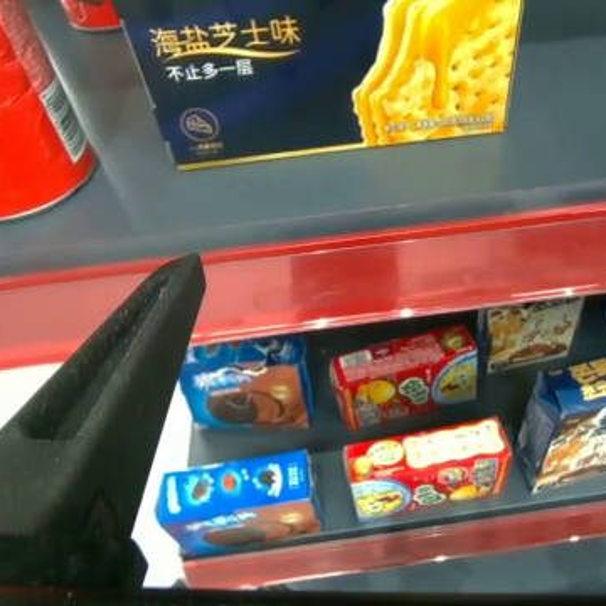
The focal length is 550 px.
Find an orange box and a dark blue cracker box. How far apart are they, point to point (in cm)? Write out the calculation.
Orange box: at (419, 470), depth: about 46.2 cm
Dark blue cracker box: at (241, 504), depth: about 44.6 cm
Gap in the image plane: about 14.8 cm
Depth gap = 46.2 - 44.6 = 1.6 cm
Distance = sqrt(gap in the image plane^2 + depth gap^2) = sqrt(14.8^2 + 1.6^2) = 14.9 cm
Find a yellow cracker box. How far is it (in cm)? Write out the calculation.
Position in the image: (285, 78)
Edges: (147, 84), (509, 84)
Apparent size = 509 - 147 = 362 px
True size: about 14.9 cm
Distance = focal length * true size / apparent size = 550 * 14.9 / 362 = 22.6 cm
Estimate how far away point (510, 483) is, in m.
0.520
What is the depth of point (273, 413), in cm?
56.0
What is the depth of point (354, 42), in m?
0.213
